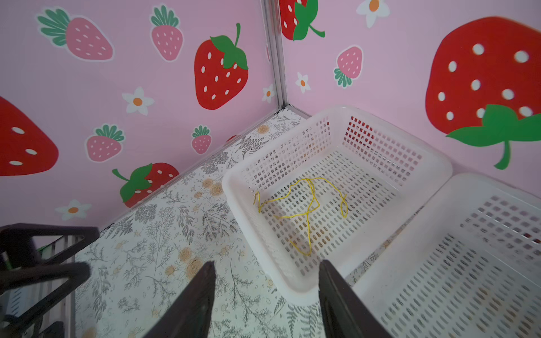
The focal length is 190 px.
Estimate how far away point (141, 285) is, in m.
0.391
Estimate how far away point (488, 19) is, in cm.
25.2
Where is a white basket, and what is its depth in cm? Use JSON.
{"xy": [389, 171], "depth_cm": 41.2}
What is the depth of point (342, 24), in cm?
40.7
